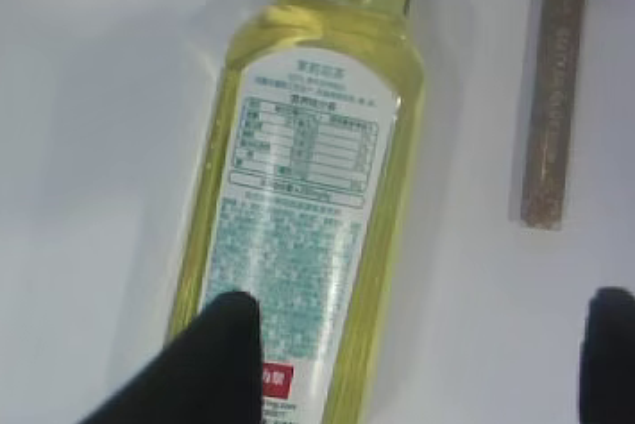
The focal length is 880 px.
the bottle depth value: 9.4 inches
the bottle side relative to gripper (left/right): Left
